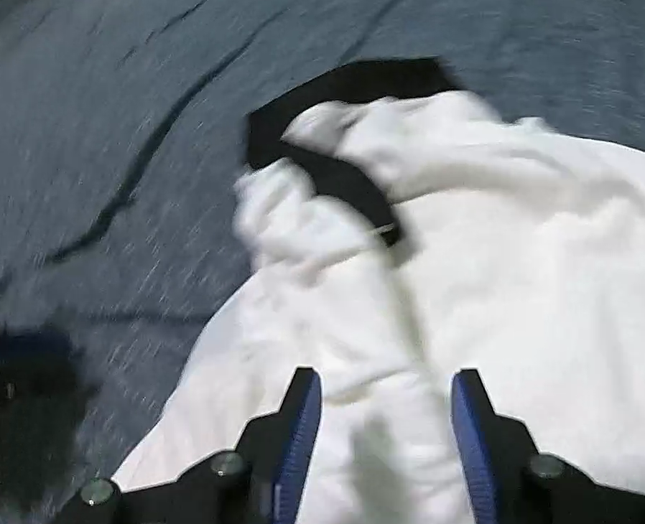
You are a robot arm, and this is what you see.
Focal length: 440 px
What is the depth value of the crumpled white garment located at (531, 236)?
7.7 inches.
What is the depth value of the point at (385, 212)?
7.8 inches.
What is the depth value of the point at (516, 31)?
11.9 inches.
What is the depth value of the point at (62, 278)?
10.7 inches.
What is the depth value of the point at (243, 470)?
3.0 inches.
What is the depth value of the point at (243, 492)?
2.9 inches.
